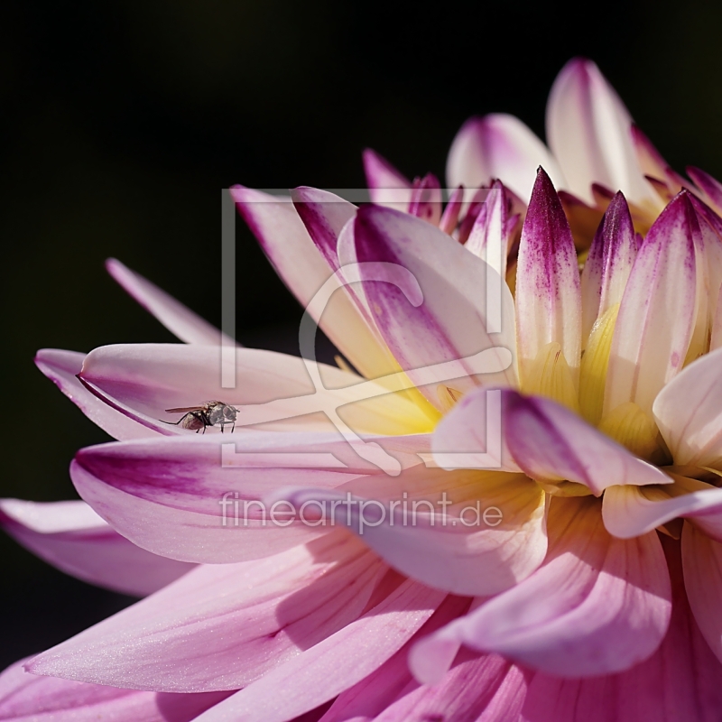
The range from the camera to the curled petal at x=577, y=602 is 120 mm.
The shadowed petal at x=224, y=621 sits 139 mm from the camera.
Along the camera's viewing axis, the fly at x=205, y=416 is 145 mm out.
